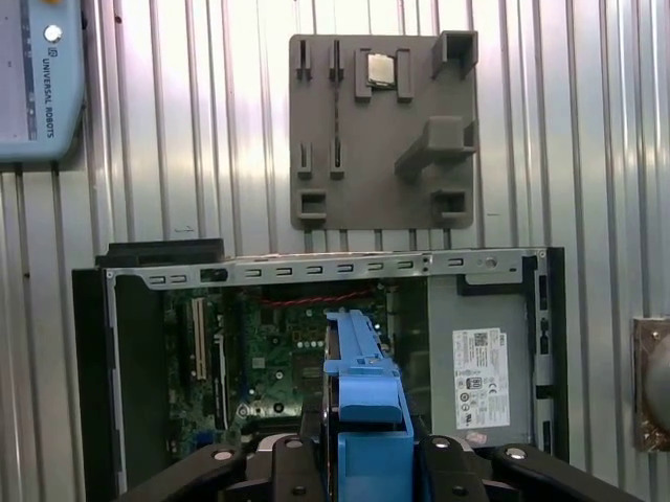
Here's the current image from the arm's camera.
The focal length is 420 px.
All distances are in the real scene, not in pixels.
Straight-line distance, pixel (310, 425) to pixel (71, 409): 46 centimetres.
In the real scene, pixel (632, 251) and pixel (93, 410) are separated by 57 centimetres, point to point.
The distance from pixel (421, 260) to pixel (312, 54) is 29 centimetres.
